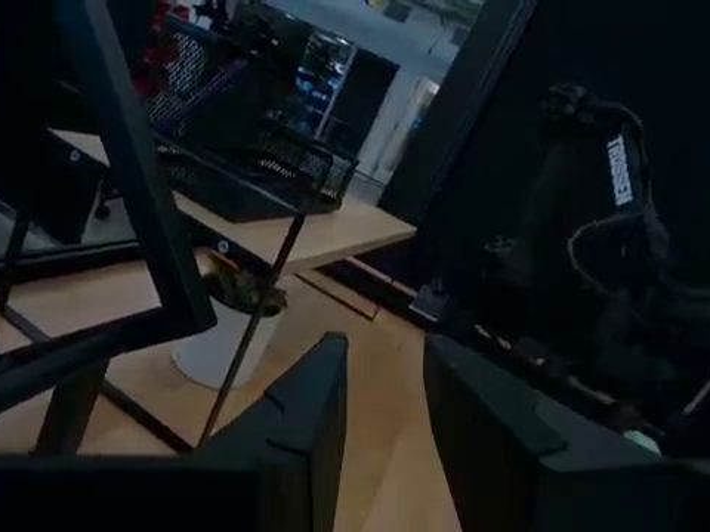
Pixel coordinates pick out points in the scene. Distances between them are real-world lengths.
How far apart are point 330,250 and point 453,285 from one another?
0.463 meters

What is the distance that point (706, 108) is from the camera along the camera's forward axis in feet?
3.199

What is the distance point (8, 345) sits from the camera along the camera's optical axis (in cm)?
32.3

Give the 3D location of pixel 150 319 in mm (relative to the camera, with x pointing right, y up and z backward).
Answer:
(-98, -26, -224)

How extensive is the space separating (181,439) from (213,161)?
0.620ft

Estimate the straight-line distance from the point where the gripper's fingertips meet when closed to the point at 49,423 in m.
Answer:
0.239

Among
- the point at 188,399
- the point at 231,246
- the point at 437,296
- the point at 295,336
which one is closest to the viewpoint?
the point at 231,246

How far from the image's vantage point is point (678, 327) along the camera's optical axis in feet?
1.651

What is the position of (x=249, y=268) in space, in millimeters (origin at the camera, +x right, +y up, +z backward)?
(-64, -1, -285)

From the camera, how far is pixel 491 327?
2.422 ft

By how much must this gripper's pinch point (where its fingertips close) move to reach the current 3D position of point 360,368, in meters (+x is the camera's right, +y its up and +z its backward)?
(-0.001, -0.093, -0.417)

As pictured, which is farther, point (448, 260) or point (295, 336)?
point (448, 260)

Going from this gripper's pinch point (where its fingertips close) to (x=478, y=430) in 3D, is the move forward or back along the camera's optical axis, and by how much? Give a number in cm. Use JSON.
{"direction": "back", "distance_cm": 3.4}

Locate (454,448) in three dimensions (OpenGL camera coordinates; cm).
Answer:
(1.8, -3.3, -8.6)

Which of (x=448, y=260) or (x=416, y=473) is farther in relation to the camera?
(x=448, y=260)

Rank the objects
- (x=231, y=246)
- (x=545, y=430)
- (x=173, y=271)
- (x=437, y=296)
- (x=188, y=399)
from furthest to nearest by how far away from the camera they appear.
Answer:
(x=437, y=296)
(x=188, y=399)
(x=231, y=246)
(x=173, y=271)
(x=545, y=430)

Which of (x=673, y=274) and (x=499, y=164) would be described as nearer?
(x=673, y=274)

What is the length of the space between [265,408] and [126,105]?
197 millimetres

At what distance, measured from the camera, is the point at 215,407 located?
354 millimetres

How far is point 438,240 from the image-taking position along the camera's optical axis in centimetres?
116.6

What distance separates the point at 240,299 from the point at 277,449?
1.031 feet

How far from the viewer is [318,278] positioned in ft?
2.379

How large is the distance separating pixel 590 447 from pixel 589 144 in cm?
69.9

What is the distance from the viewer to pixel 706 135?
984 millimetres

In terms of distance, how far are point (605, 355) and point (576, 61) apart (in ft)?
2.435

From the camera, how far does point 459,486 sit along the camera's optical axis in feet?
0.279

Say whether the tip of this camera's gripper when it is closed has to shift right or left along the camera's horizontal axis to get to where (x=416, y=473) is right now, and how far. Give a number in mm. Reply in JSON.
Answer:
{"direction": "right", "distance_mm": 45}
